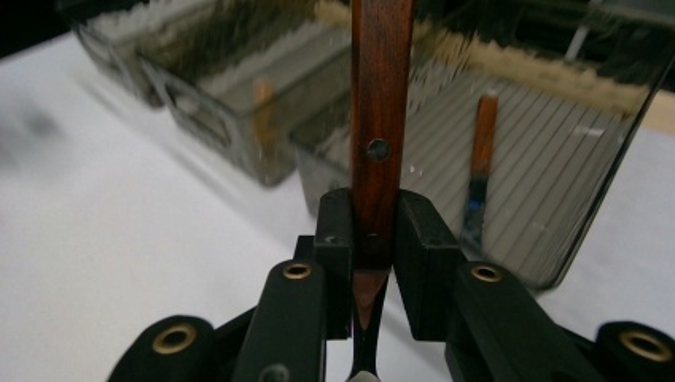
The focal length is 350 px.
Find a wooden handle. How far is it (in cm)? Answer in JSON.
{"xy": [381, 16], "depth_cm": 7.4}
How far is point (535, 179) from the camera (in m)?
0.264
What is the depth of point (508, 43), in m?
0.329
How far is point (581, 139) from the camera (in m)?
0.286
